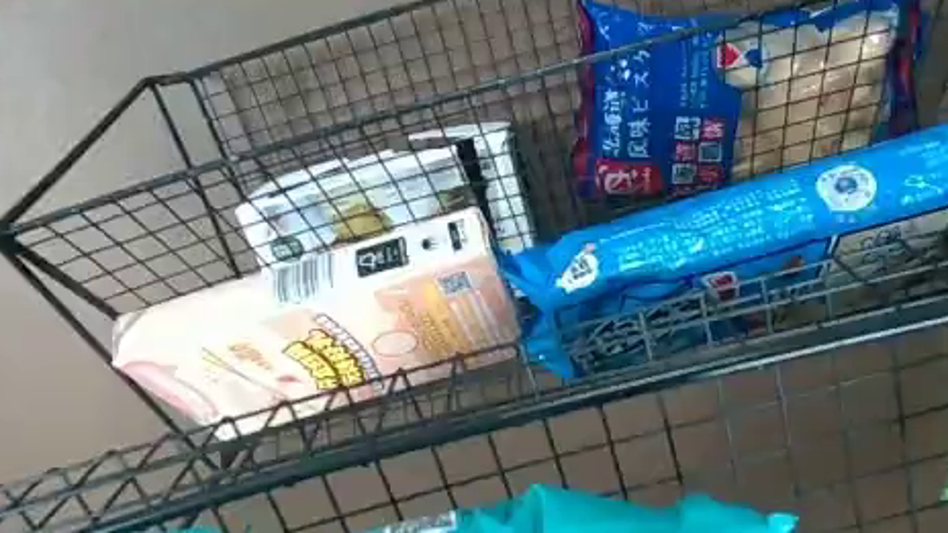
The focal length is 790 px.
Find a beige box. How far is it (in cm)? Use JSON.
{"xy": [411, 297], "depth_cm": 31.6}
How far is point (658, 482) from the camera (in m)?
0.578
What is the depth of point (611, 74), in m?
0.424
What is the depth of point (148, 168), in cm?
48.2
